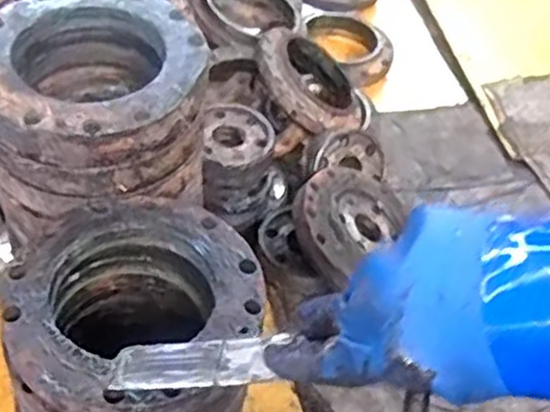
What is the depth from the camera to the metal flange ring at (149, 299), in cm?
57.5
